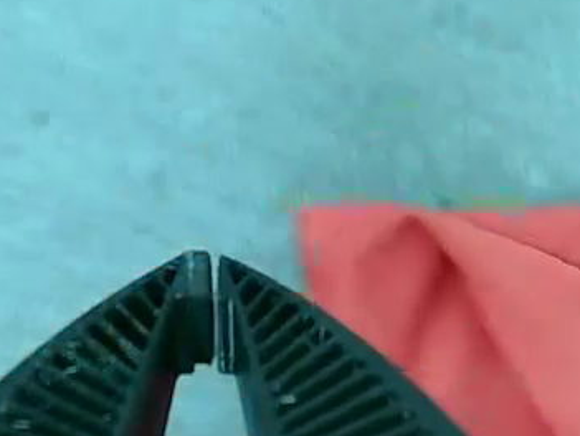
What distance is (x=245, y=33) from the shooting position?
0.333 metres

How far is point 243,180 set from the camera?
31.8cm

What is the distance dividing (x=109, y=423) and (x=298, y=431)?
0.022 meters

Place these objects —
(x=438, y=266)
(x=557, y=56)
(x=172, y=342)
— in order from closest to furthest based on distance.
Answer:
(x=172, y=342) < (x=438, y=266) < (x=557, y=56)

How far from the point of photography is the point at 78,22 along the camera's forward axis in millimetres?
321

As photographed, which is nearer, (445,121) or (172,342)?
(172,342)

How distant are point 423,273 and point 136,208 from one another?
11.8 centimetres

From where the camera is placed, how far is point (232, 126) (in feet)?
1.059

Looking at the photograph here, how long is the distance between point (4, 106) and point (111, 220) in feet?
0.221

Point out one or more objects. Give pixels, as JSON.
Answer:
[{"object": "red shirt", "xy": [544, 344]}]

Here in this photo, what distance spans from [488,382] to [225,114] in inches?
5.86

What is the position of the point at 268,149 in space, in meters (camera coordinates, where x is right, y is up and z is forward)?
(-0.009, 0.030, 0.324)

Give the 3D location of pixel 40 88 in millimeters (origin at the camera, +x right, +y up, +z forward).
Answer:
(-107, 55, 312)

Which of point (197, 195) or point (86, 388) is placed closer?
point (86, 388)

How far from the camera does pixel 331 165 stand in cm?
32.6

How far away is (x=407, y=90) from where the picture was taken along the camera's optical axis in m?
0.341

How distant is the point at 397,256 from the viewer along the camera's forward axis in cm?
29.2

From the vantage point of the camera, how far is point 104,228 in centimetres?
30.5
